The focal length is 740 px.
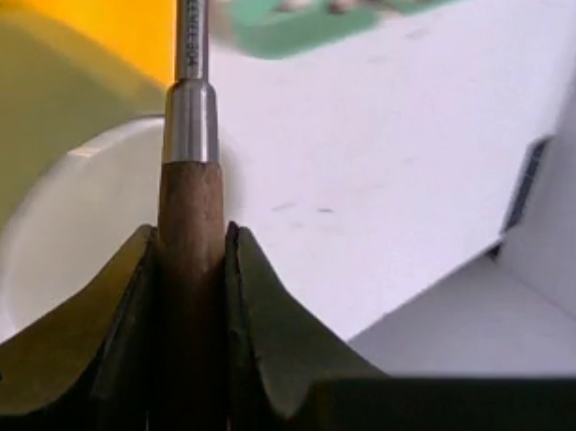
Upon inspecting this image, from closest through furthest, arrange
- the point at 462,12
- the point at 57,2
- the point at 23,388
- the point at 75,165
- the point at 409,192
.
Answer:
the point at 23,388 → the point at 75,165 → the point at 57,2 → the point at 462,12 → the point at 409,192

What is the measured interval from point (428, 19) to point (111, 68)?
0.285 metres

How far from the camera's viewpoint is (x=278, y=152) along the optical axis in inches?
16.51

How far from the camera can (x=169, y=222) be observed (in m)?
0.121

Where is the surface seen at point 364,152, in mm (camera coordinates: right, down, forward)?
(49, -41, 480)

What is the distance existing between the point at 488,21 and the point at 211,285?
1.408 feet

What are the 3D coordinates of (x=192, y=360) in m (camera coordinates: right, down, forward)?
(-0.015, 0.022, 0.113)

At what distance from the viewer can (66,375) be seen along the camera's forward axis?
7.4cm

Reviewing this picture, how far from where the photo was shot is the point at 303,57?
1.270 feet

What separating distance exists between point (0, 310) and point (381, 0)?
280mm

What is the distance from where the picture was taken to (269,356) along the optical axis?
0.082 metres

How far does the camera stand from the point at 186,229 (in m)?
0.120

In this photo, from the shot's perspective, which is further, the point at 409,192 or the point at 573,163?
the point at 573,163

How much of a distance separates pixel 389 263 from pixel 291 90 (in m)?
0.239

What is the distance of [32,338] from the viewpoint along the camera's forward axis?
0.283 feet

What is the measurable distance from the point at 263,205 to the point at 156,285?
31.9cm

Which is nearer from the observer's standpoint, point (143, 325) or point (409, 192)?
point (143, 325)

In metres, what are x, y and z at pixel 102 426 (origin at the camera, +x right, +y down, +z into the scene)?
(-0.018, 0.020, 0.069)

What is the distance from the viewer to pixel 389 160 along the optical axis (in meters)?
0.509

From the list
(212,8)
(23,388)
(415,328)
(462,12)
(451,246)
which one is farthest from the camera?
(415,328)

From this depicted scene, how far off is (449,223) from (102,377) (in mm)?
581

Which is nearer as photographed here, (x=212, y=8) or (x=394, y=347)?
(x=212, y=8)

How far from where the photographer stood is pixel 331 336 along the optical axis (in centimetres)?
9.2
